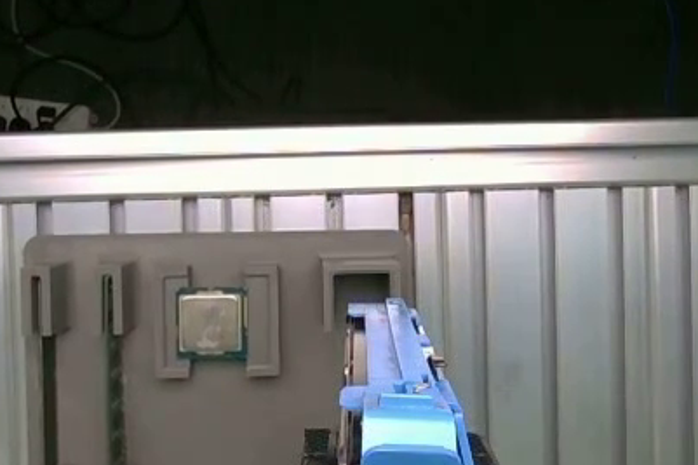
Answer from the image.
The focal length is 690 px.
the square silver processor chip - width:
0.036 m
which nearer the disk vs the flat grey fixture plate:
The disk
measured depth of the ribbed aluminium bench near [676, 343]:
0.396 m
